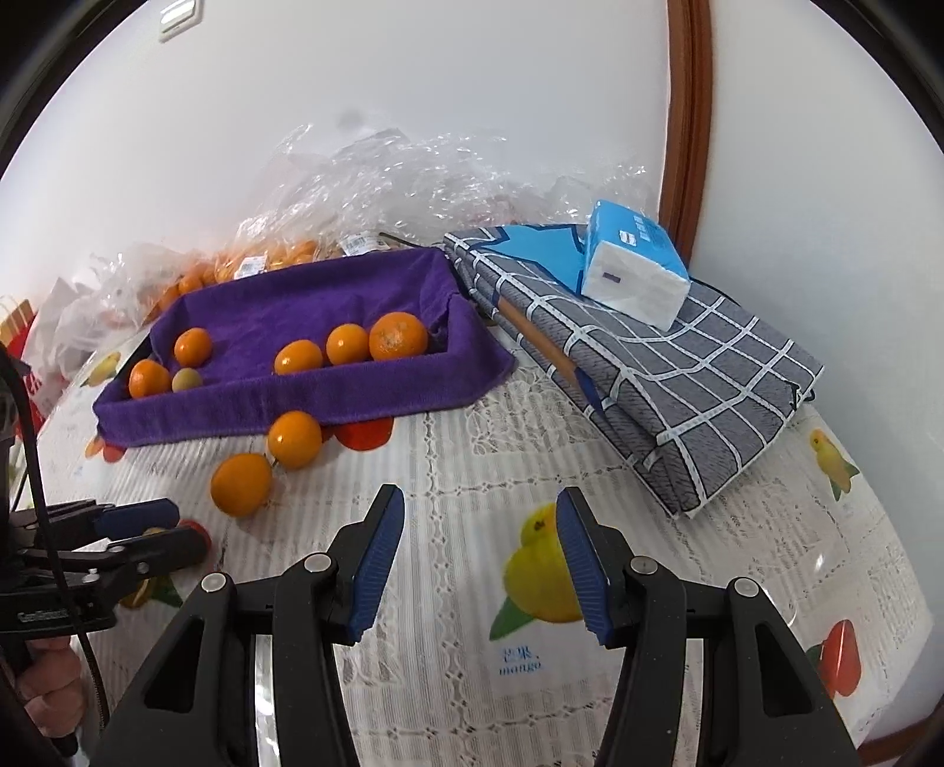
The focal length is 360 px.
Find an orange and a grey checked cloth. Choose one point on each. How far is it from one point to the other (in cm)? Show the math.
Orange: at (398, 334), depth: about 23.1 cm
Grey checked cloth: at (693, 400), depth: about 19.6 cm
Offset in the image plane: about 19.0 cm
Depth offset = 23.1 - 19.6 = 3.5 cm
Total distance = sqrt(offset in the image plane^2 + depth offset^2) = sqrt(19.0^2 + 3.5^2) = 19.3 cm
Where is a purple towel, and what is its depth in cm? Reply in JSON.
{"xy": [251, 318], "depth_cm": 32.3}
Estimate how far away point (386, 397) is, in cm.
21.4
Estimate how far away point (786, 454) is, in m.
0.191
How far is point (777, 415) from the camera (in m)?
0.192
